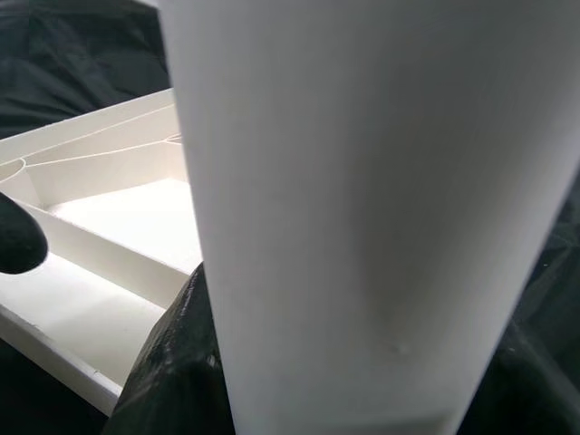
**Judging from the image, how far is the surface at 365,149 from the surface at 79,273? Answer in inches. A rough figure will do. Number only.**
8

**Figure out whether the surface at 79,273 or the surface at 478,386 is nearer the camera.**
surface at 478,386

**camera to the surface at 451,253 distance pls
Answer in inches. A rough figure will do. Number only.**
2

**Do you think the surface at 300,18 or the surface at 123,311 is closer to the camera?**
surface at 300,18

